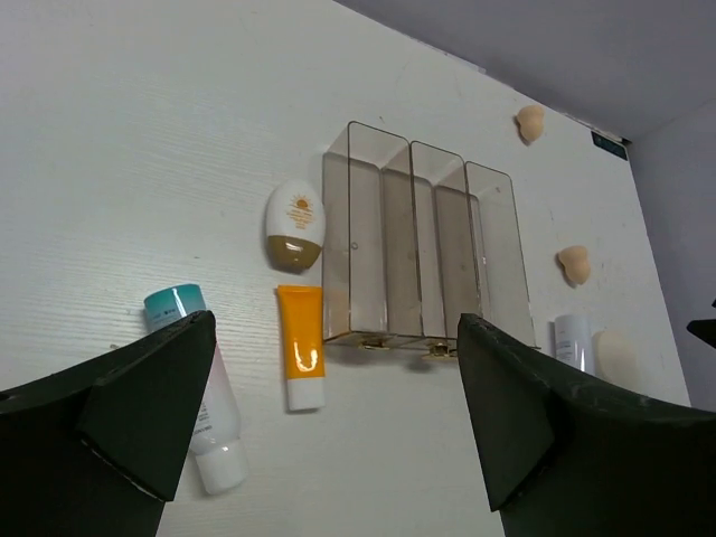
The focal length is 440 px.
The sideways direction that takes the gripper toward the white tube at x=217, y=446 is left.
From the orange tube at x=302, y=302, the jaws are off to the right as seen in the photo.
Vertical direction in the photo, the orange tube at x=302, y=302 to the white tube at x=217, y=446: down.
